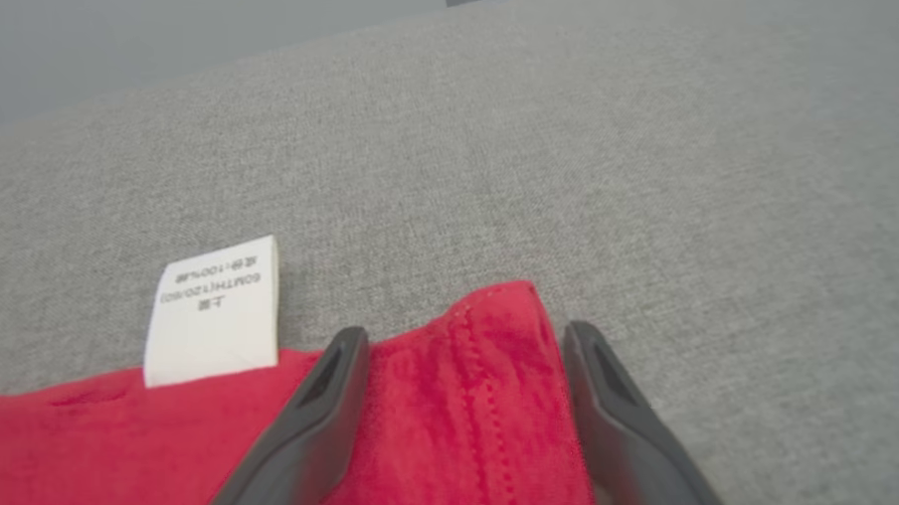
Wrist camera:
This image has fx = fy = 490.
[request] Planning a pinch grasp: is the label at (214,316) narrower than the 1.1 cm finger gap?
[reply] No
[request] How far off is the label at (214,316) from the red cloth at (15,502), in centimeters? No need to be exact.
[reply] ~5 cm
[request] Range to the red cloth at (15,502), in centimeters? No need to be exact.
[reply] ~9 cm
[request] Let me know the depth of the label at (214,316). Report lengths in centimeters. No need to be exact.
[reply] ~10 cm
